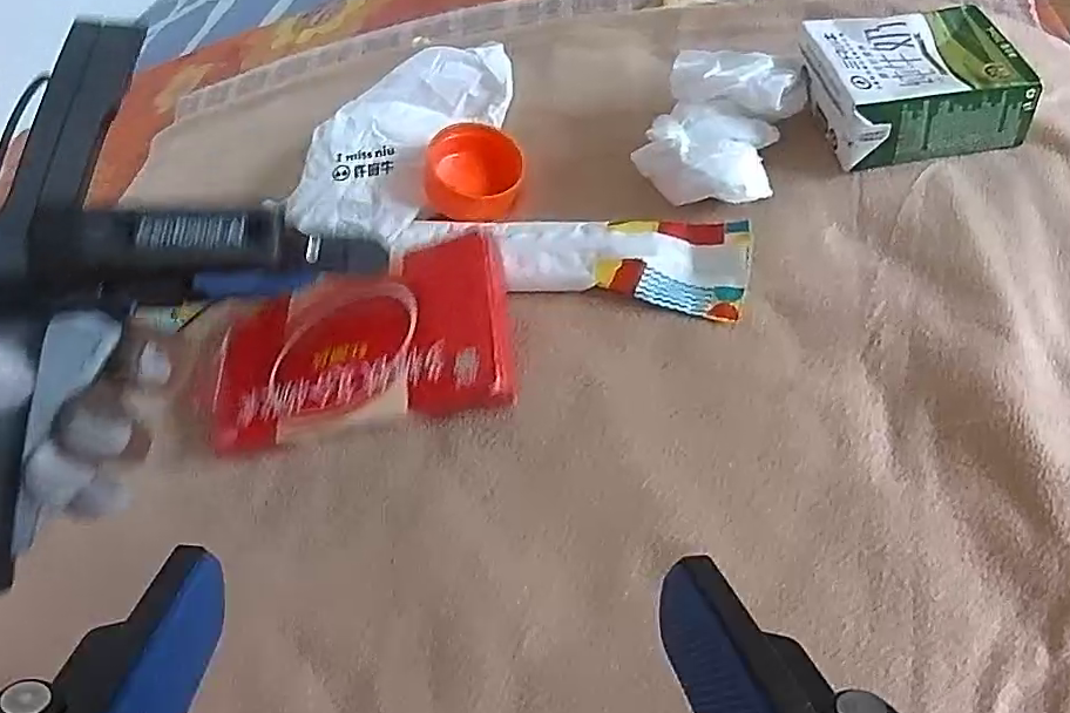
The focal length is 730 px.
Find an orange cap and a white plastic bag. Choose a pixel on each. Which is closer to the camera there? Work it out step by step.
Orange cap: pixel (476, 164), depth ≈ 34.2 cm
White plastic bag: pixel (705, 149), depth ≈ 27.6 cm
Depths: 27.6 < 34.2
Closer to the camera: white plastic bag
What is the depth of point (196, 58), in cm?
70.7
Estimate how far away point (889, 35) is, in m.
0.257
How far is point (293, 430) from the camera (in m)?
0.302
